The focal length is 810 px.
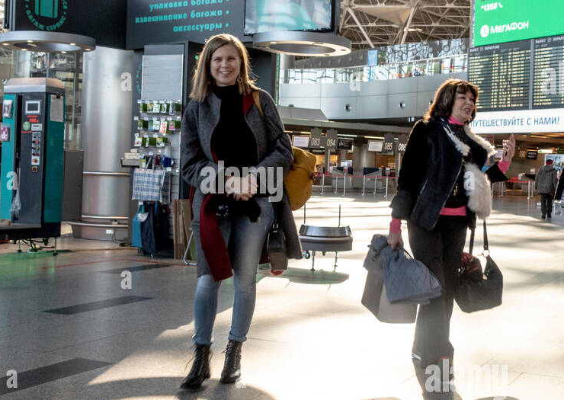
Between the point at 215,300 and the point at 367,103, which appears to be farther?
the point at 367,103

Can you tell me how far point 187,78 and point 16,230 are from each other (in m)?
2.69

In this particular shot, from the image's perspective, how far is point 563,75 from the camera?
21940 millimetres

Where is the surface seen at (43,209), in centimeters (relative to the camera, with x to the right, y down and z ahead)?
(-309, 12, 1041)

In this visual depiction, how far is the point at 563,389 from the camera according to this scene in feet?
14.1

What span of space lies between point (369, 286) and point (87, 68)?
8645mm

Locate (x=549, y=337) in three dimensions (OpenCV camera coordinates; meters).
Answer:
(1.85, 0.95, 5.71)

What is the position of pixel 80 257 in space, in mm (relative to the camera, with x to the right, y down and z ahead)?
(-2402, 690, 9583)

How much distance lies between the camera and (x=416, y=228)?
4442 millimetres

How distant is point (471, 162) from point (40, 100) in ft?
24.1

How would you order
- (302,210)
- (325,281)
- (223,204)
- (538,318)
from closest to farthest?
(223,204), (538,318), (325,281), (302,210)

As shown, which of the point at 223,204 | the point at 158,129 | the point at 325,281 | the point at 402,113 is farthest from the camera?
the point at 402,113

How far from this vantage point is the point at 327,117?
4821cm

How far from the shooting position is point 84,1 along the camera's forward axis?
33.9ft

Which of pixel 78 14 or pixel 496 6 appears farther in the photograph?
pixel 496 6

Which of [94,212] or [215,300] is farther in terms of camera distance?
[94,212]

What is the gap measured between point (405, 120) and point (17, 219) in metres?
38.3

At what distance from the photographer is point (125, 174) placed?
1178 centimetres

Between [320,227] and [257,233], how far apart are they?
5.53 m

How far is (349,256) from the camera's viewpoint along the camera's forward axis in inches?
427

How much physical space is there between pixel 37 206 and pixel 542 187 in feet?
47.6

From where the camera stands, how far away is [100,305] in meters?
6.38

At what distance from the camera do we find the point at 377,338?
543 cm
